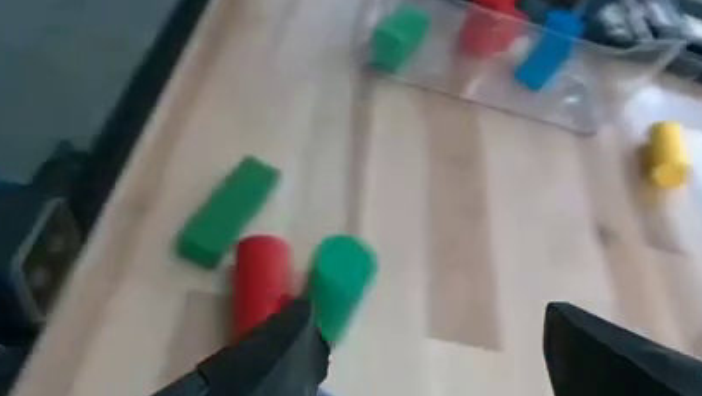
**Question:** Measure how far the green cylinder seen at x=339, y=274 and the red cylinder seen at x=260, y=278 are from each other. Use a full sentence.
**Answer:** The real-world distance between the green cylinder seen at x=339, y=274 and the red cylinder seen at x=260, y=278 is approximately 4.7cm.

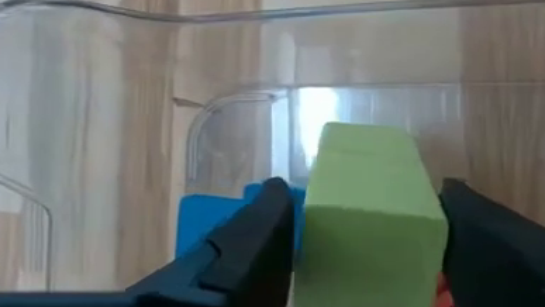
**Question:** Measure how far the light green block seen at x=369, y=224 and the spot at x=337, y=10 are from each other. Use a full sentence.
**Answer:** The real-world distance between the light green block seen at x=369, y=224 and the spot at x=337, y=10 is approximately 13.1cm.

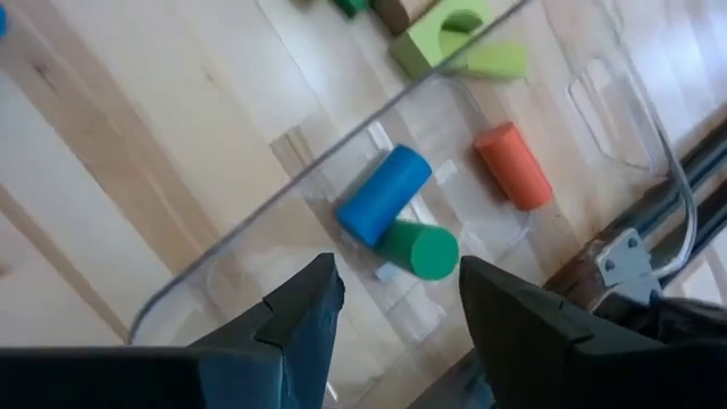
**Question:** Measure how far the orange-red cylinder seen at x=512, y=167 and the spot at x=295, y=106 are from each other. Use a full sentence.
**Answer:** The real-world distance between the orange-red cylinder seen at x=512, y=167 and the spot at x=295, y=106 is approximately 15.3cm.

